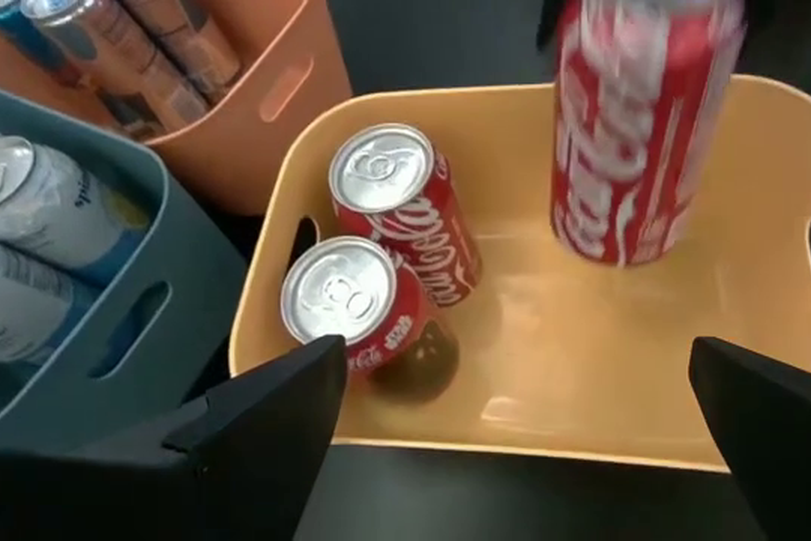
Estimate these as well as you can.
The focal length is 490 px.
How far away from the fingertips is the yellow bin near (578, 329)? Approx. 216 mm.
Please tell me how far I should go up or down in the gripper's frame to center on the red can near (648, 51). 69 mm up.
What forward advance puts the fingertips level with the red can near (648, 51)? Approx. 66 mm.
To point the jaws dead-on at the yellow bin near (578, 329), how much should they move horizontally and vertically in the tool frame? 57 mm to the right, 86 mm down.
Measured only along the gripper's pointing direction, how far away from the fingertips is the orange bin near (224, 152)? Approx. 228 mm.
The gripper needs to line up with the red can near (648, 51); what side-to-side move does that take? 43 mm to the right.
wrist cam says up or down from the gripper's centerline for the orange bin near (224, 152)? Up.
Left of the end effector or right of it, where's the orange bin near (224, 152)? Left.
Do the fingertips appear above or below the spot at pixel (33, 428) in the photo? Above.
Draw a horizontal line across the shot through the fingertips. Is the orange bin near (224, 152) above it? Yes.
